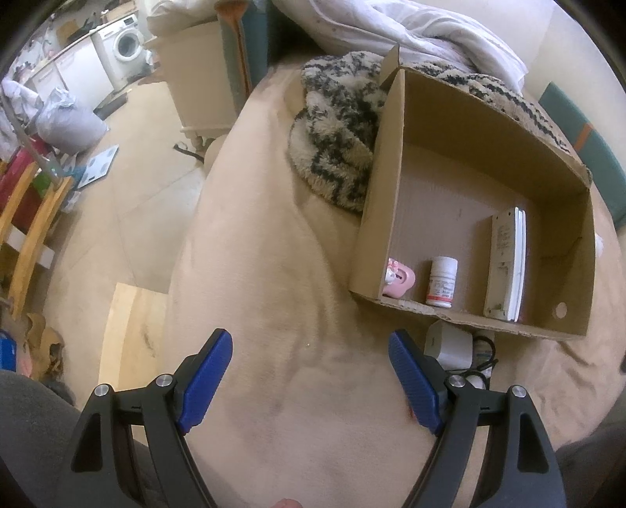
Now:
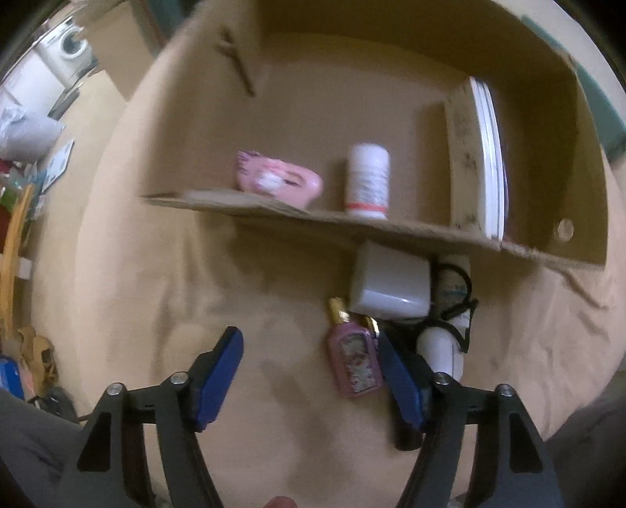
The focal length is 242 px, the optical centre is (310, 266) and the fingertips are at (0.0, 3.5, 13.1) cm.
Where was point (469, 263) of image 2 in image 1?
[494, 335]
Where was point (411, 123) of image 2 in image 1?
[471, 233]
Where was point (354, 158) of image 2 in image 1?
[439, 266]
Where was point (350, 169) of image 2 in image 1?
[435, 273]
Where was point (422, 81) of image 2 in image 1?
[482, 198]
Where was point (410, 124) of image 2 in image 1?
[470, 234]
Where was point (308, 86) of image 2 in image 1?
[411, 197]
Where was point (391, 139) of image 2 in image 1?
[457, 245]
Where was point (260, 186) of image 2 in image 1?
[385, 280]
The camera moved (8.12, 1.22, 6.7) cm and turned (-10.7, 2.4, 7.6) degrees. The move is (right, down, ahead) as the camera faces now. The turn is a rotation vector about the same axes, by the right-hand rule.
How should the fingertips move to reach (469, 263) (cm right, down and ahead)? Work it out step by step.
Same point in image 1: (494, 335)
Lens distortion: too large to triangulate
Depth ≈ 14.2 cm
Right of the camera ≈ 11.1 cm
Down from the camera ≈ -0.2 cm
From the fingertips = (right, down, depth) − fingertips = (11.1, -0.2, 14.2) − (0.0, 3.5, 13.1) = (11.1, -3.7, 1.1) cm
Between the fingers? no
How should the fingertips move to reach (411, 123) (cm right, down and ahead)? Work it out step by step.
Same point in image 1: (471, 233)
Lens distortion: too large to triangulate
Depth ≈ 15.4 cm
Right of the camera ≈ 8.0 cm
Down from the camera ≈ -11.2 cm
From the fingertips = (right, down, depth) − fingertips = (8.0, -11.2, 15.4) − (0.0, 3.5, 13.1) = (8.0, -14.7, 2.3) cm
Between the fingers? no
